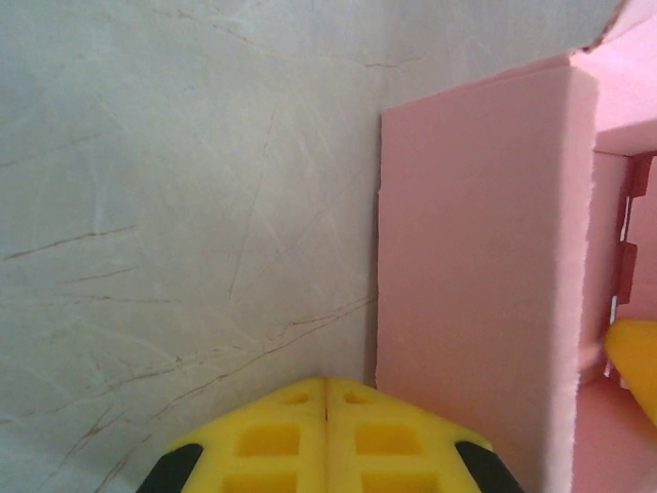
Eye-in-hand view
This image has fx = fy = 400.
Between the point at column 72, row 410 and the point at column 362, row 239, which is nearer the lens? Reply in plain English.
Should be the point at column 72, row 410.
Between the point at column 499, row 69 and the point at column 534, row 468, which is nearer the lens? Reply in plain English.
Should be the point at column 534, row 468.
Between the point at column 647, row 251 and the point at column 411, row 50, which is nearer the lens? Reply in plain English.
Should be the point at column 411, row 50.
what depth is the point at column 286, row 160 at
Reply in plain English.
The point at column 286, row 160 sits about 76 mm away.
What is the Euclidean distance between the point at column 411, row 50 and the point at column 647, row 251? Reply in plain English.
My estimate is 142 mm.
